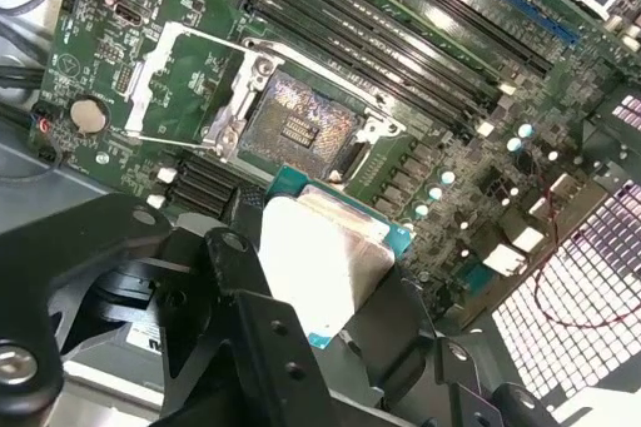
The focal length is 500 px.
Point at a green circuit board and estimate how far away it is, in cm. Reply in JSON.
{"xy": [466, 60], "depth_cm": 26.4}
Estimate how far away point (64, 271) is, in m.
0.08
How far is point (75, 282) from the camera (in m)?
0.08
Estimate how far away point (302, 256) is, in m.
0.14
